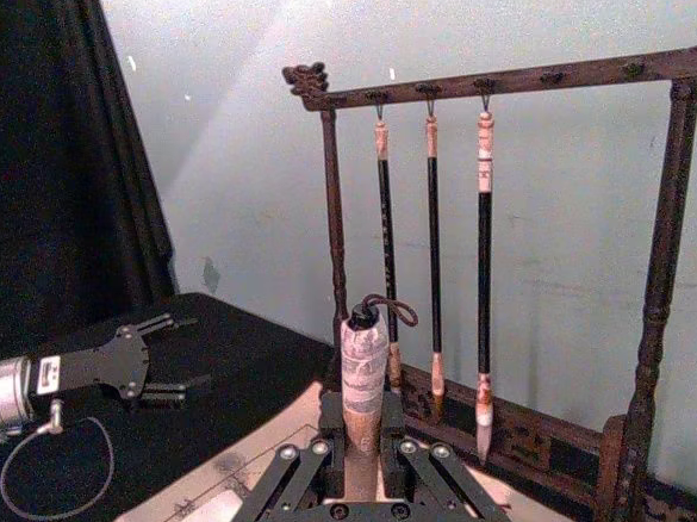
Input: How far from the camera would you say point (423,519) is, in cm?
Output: 9.7
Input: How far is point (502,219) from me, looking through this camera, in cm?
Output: 44.7
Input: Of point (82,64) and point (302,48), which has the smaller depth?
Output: point (302,48)
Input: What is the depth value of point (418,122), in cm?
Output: 47.8
